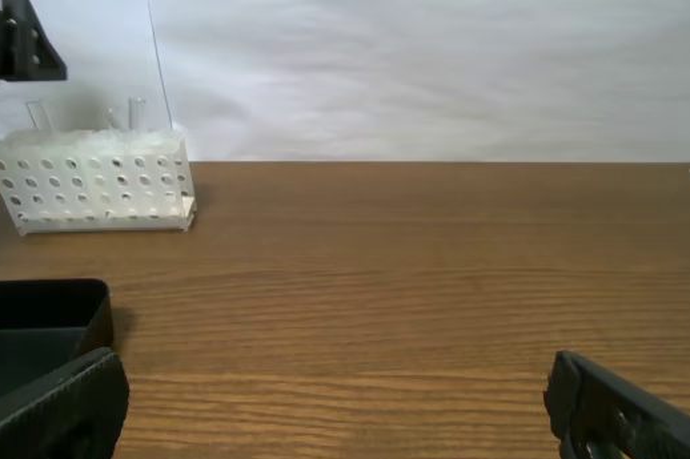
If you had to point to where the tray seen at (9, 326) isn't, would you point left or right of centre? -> right
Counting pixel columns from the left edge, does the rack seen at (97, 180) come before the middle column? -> yes
